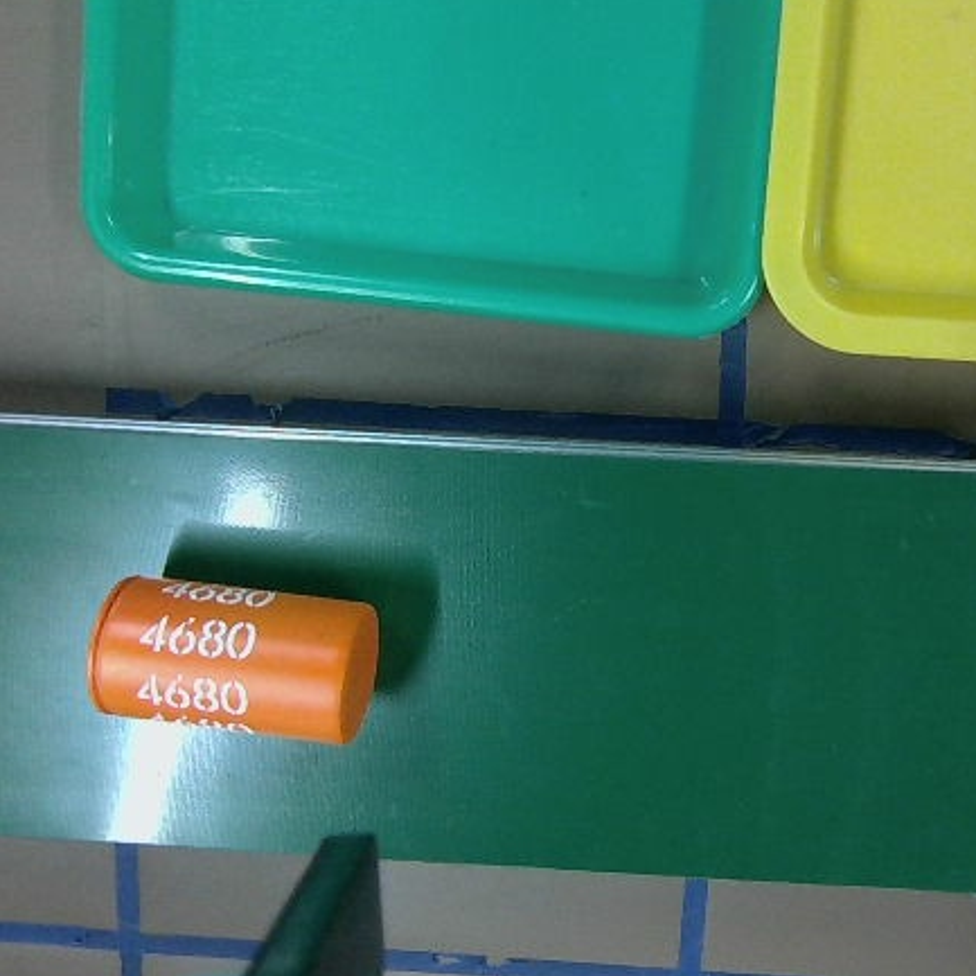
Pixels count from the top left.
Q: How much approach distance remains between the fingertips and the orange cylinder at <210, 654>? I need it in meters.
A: 0.162 m
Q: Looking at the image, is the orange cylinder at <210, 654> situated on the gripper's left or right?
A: left
